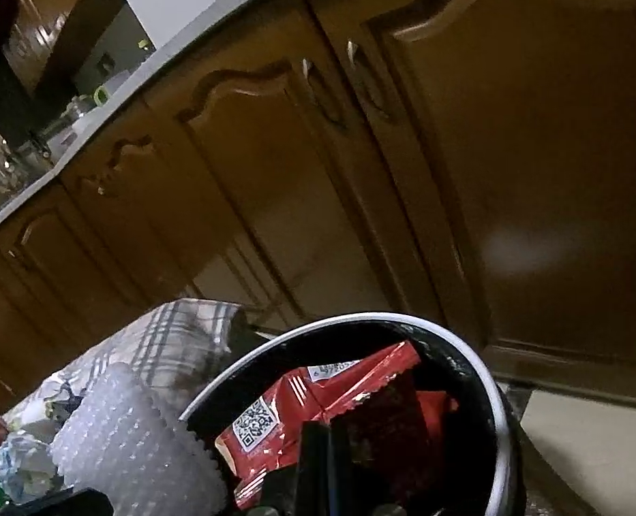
(1) In this picture, how far from the camera is the surface at [209, 117] in meters?
Solution: 0.70
(2) Quick one: depth of the surface at [76, 352] in meters?
Solution: 1.45
(3) In this picture, how far from the camera is the surface at [155, 444] in meters?
Solution: 0.15
(4) depth from camera for the surface at [1, 215]
I need it in meters.
Solution: 1.24
(5) Please report the distance between the lens and the surface at [240, 78]. I need it in meters.
Solution: 0.60
(6) Depth estimate for the surface at [28, 117], please. I need it in meters.
Solution: 1.80
(7) how far apart the surface at [1, 215] and the surface at [155, 444]
I need it in meters.
Solution: 1.57
